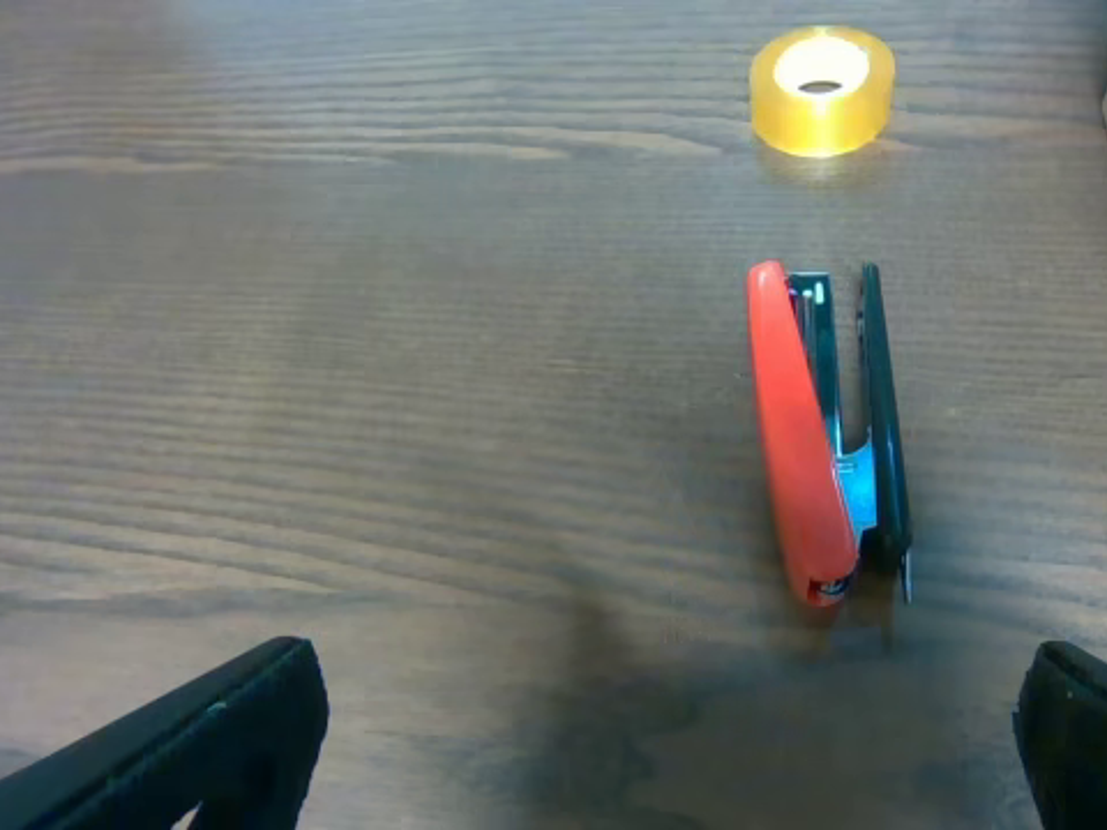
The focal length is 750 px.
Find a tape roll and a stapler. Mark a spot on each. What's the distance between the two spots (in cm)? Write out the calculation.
Tape roll: at (826, 68), depth ≈ 27.6 cm
Stapler: at (840, 510), depth ≈ 17.7 cm
Gap in the image plane ≈ 15.3 cm
Depth gap = 27.6 − 17.7 = 9.9 cm
Straight-line distance = √(gap in the image plane² + depth gap²) = √(15.3² + 9.9²) = 18.2 cm
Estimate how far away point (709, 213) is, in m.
0.270
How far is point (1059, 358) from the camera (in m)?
0.219
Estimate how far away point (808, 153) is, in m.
0.278
